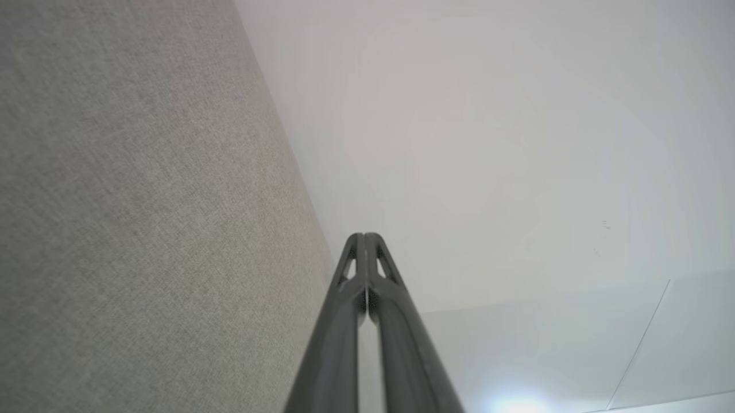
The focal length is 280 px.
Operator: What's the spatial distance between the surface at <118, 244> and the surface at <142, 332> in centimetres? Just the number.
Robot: 5.1
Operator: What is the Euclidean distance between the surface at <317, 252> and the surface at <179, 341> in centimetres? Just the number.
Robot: 25.7
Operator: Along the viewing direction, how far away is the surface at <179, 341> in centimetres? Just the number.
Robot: 17.2
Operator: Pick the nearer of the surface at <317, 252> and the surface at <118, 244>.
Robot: surface at <118, 244>
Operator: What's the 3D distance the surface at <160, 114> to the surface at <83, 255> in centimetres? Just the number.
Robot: 10.3
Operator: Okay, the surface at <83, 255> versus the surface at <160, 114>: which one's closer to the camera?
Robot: surface at <83, 255>
